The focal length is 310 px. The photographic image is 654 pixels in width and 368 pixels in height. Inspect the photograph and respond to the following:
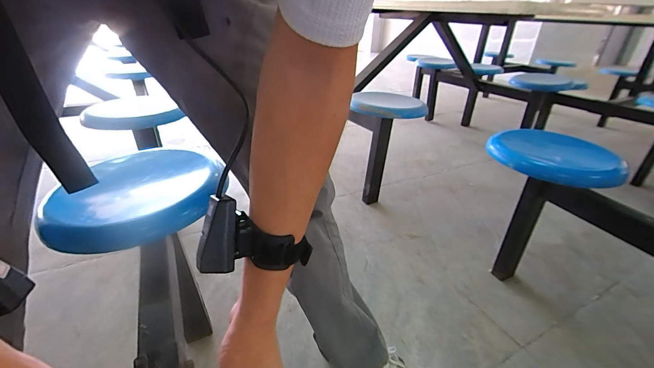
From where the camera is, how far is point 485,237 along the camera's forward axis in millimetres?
1161

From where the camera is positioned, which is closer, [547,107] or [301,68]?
[301,68]

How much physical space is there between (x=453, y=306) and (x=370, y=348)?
1.153 feet

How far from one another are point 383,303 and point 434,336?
0.15 m

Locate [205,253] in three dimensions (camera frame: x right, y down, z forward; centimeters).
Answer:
(-11.0, 6.2, 27.8)

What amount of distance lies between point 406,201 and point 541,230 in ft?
1.87

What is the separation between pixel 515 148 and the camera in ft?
2.51

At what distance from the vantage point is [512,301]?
3.002 ft

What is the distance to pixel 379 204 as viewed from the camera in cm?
130.9

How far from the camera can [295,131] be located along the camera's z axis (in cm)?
24.6

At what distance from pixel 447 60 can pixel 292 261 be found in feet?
7.47

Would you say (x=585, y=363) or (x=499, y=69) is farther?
(x=499, y=69)

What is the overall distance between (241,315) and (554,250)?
132.5cm

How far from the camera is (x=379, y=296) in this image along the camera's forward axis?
88.8 centimetres

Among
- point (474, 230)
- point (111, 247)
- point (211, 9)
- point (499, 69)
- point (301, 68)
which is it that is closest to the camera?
point (301, 68)

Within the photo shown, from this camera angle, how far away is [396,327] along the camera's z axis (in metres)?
0.80

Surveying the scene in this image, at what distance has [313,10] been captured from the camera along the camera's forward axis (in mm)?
193

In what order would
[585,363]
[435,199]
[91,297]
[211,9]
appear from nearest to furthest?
[211,9] → [585,363] → [91,297] → [435,199]

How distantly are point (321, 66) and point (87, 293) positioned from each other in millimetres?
965

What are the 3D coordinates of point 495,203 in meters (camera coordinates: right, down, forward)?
(0.746, 0.087, 1.367)

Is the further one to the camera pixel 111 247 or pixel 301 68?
pixel 111 247

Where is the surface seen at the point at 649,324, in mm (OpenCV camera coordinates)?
(878, 382, 839)

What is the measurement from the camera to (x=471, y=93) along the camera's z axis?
2.20m
